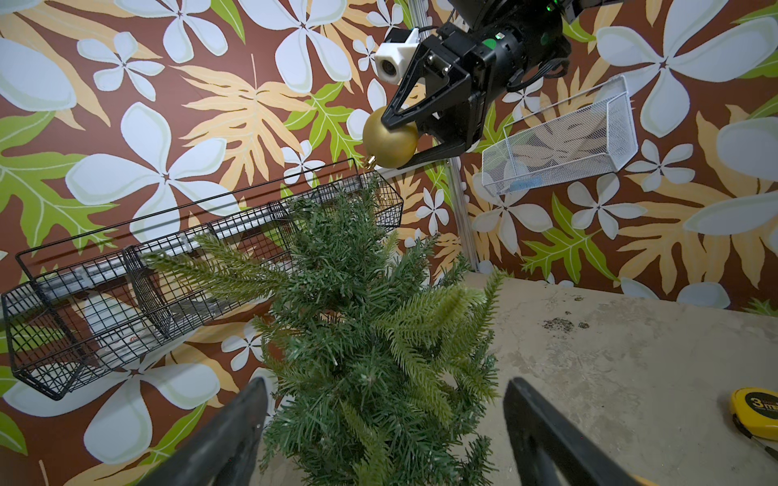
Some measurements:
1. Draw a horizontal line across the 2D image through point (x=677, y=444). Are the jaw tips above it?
yes
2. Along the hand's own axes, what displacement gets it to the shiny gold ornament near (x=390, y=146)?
right 0.3cm, up 4.6cm, forward 20.8cm
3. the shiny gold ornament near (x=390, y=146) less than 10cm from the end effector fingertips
no
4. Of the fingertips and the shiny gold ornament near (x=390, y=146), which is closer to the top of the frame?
the shiny gold ornament near (x=390, y=146)
